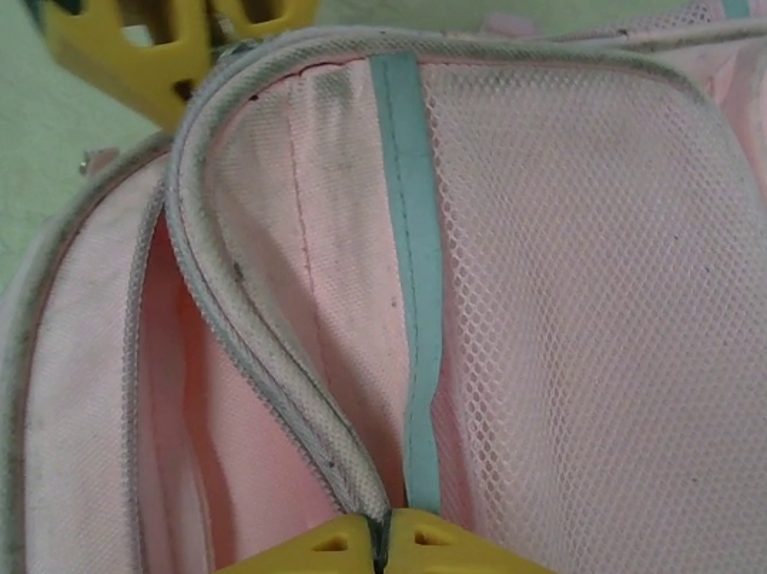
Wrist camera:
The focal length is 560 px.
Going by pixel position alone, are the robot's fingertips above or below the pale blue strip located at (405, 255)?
The robot's fingertips appear below the pale blue strip located at (405, 255) in the photo.

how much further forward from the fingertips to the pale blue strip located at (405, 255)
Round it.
The pale blue strip located at (405, 255): 5 cm.

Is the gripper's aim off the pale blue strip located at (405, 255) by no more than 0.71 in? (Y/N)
N

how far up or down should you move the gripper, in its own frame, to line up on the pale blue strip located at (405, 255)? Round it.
It's 3 cm up.

